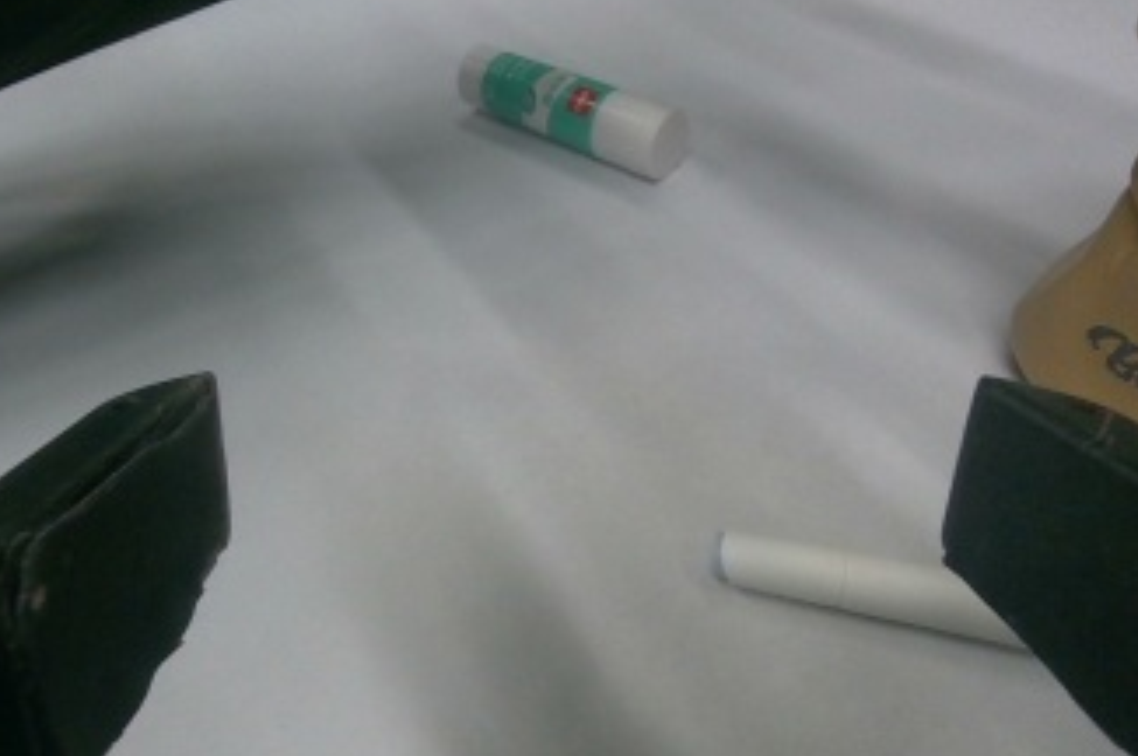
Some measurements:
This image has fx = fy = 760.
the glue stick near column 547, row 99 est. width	0.9 inches
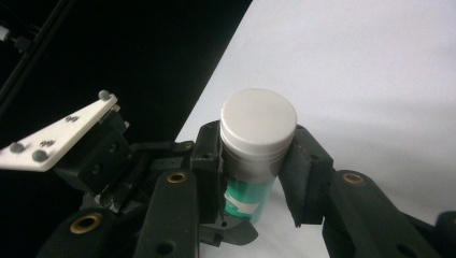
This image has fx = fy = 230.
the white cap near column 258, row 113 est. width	1.1 inches
